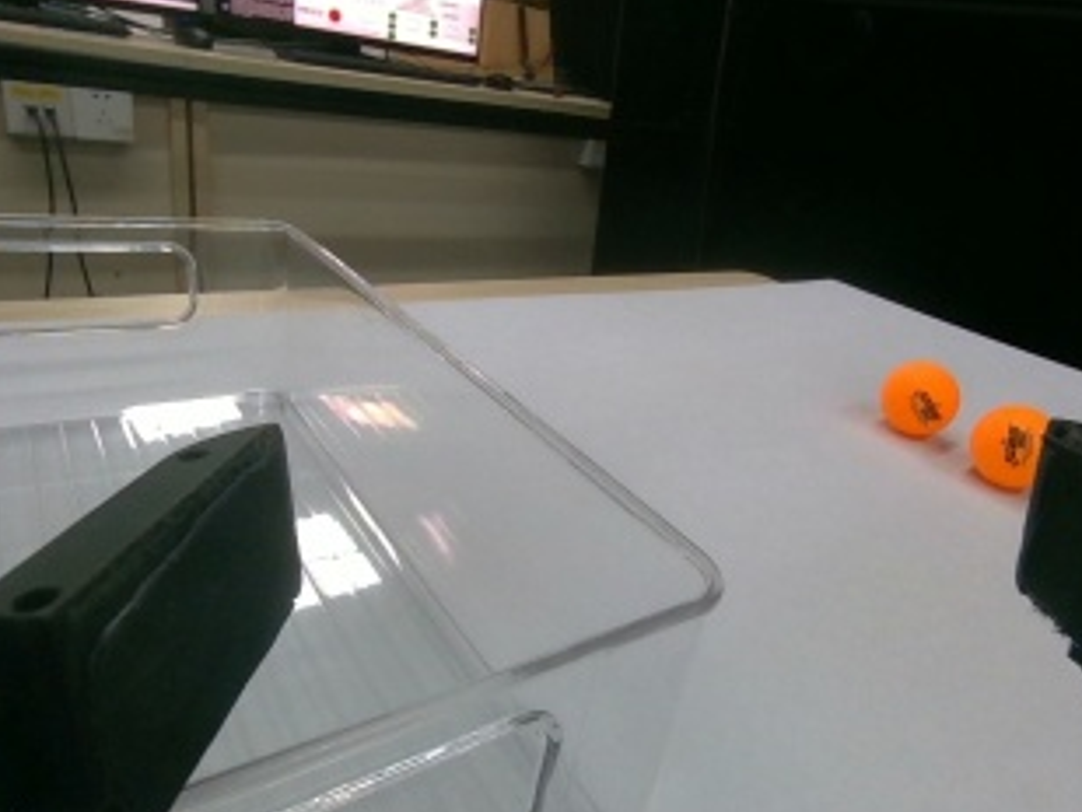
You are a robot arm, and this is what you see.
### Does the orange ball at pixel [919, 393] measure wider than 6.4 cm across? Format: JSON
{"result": false}

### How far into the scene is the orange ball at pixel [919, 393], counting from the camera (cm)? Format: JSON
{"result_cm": 39.2}

